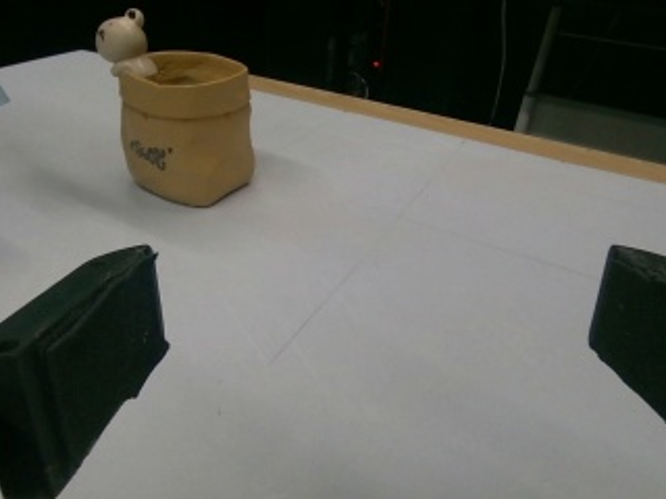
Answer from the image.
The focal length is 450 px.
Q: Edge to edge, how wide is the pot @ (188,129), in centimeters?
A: 7.8
